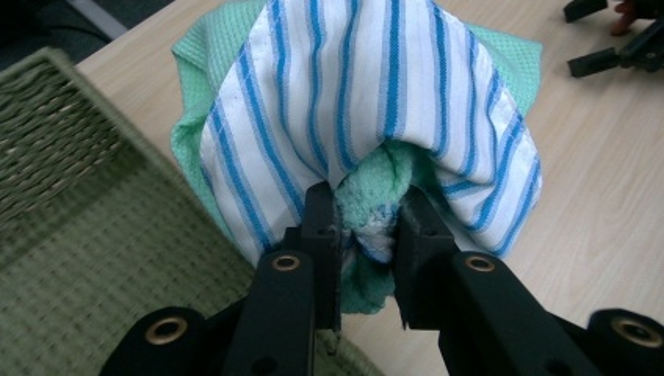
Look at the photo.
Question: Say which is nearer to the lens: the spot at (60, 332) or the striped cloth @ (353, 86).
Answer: The striped cloth @ (353, 86).

